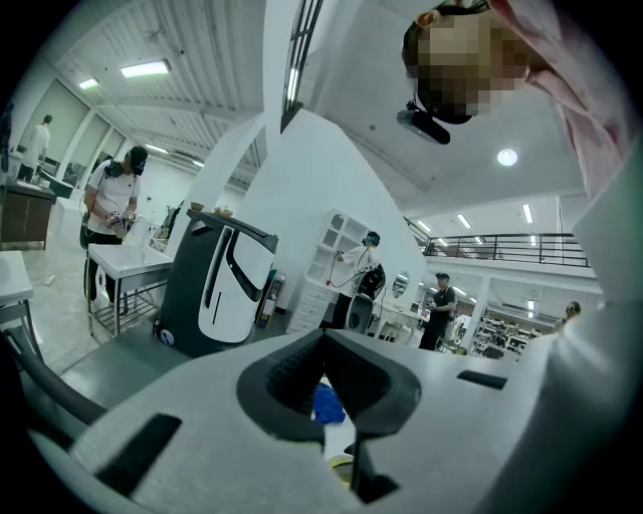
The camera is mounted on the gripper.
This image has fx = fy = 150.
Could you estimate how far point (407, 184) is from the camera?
roughly 598.0 centimeters
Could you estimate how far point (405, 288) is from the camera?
roughly 301.4 centimeters
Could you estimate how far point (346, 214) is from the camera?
roughly 231.7 centimeters
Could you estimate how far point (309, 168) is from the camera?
roughly 233.5 centimeters
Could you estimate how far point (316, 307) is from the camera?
roughly 186.8 centimeters
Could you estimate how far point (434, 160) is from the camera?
roughly 413.8 centimeters
